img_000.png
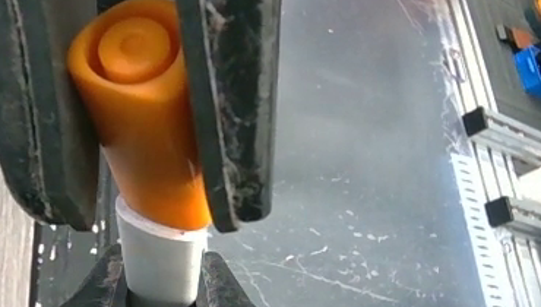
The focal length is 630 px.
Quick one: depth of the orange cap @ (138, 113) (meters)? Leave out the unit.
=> 0.062
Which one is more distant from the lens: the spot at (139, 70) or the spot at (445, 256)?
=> spot at (445, 256)
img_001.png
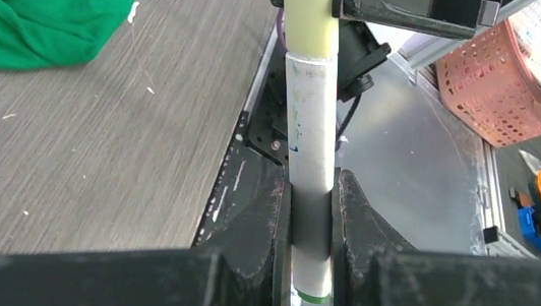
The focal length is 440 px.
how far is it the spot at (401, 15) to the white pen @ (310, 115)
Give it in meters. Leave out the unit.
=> 0.043
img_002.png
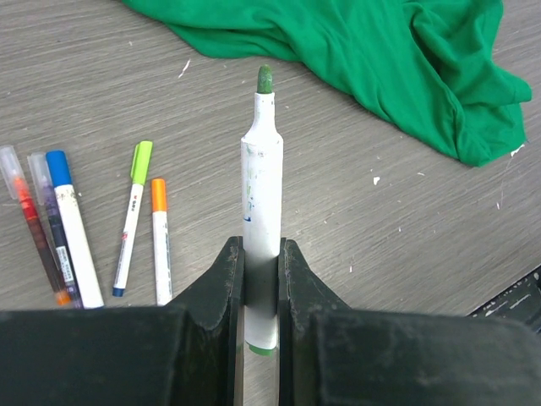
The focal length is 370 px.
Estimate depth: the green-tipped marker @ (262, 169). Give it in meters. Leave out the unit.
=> 0.107
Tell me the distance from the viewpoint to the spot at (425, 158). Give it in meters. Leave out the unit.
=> 0.447
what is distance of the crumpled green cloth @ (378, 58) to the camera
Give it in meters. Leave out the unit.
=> 0.426
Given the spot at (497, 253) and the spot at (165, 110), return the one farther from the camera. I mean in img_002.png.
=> spot at (497, 253)
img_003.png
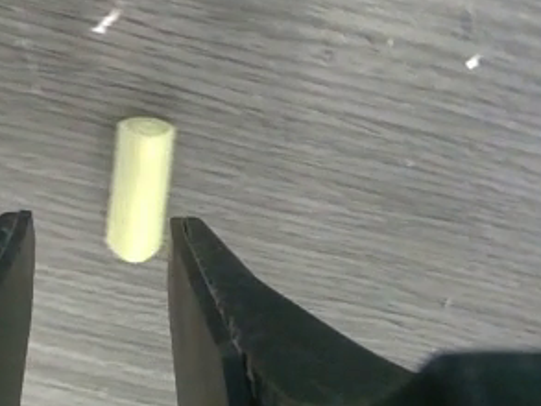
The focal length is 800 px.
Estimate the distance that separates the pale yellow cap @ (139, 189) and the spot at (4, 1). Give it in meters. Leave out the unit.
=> 0.050
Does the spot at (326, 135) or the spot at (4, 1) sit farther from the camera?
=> spot at (326, 135)
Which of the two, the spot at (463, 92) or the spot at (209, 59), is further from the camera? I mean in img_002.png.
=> spot at (463, 92)
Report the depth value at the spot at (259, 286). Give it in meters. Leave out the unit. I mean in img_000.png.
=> 0.475
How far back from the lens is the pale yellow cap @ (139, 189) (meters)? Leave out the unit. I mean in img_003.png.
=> 0.174
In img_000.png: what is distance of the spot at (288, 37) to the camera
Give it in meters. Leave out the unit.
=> 0.634
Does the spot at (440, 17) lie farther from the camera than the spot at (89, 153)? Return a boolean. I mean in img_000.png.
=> true
